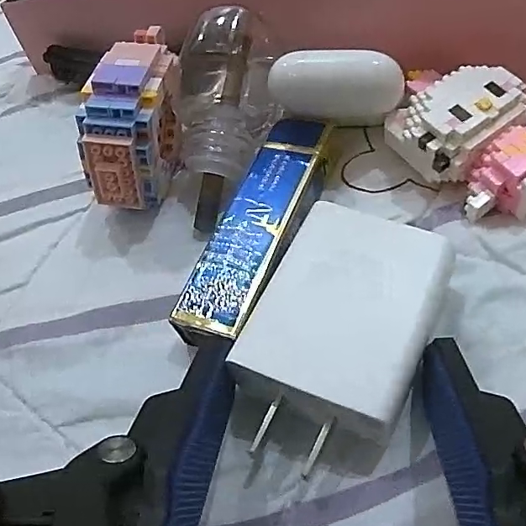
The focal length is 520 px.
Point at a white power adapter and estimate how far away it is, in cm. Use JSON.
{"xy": [337, 330], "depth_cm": 11.0}
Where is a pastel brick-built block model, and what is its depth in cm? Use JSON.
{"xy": [519, 171], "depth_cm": 13.3}
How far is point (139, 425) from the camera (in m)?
0.09
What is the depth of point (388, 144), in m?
0.16
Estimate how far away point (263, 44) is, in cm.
16.4
